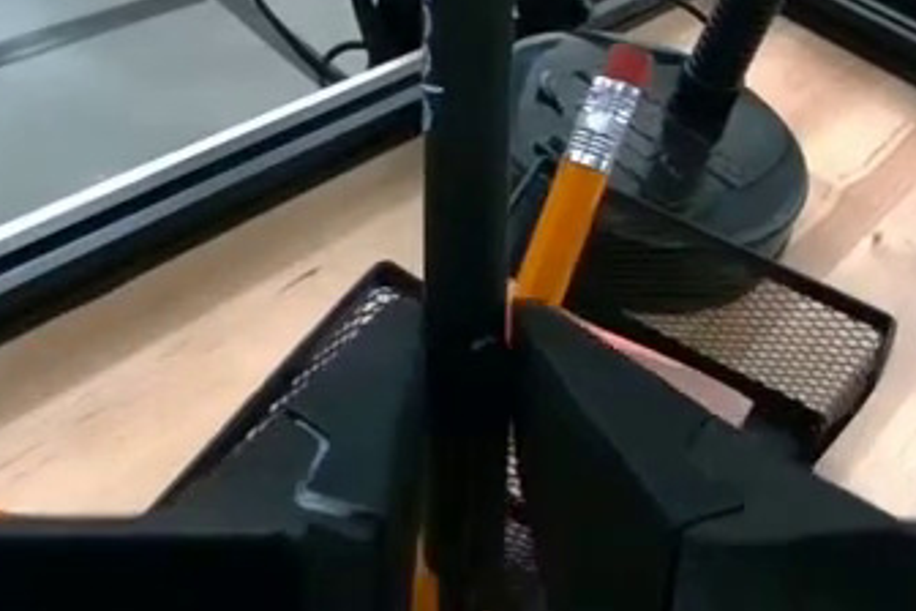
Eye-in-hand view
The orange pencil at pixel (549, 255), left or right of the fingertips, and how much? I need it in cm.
right: 1.9cm
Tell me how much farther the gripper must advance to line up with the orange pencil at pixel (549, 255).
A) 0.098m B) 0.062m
B)
